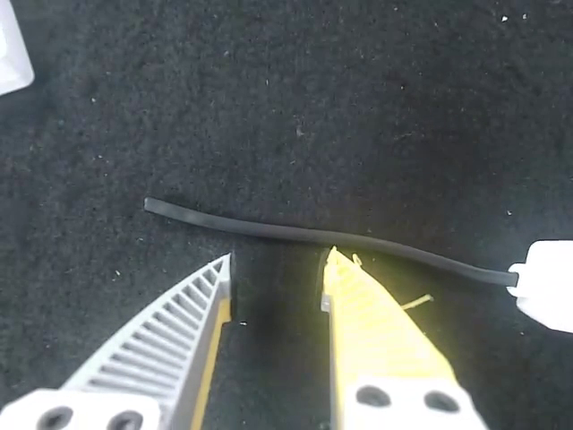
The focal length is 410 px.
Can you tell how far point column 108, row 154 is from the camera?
around 14.3 cm

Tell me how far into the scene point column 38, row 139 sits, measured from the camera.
around 14.2 cm

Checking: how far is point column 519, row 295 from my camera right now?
around 14.8 cm

